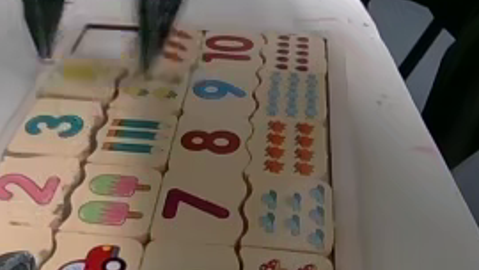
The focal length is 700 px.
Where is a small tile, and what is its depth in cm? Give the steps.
Pixel: (286, 210)
Endpoints: (243, 212), (332, 217)
Span in pixels = √((332 − 243)² + (217 − 212)²) = 89 px
Actual span ≈ 2.8 cm
Depth = focal length × actual span ÷ span in pixels = 700 × 2.8 ÷ 89 = 22.0 cm
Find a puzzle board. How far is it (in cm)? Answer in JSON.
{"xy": [180, 201], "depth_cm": 22.6}
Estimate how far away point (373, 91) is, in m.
0.295
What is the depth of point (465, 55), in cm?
87.4
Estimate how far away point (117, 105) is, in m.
0.272
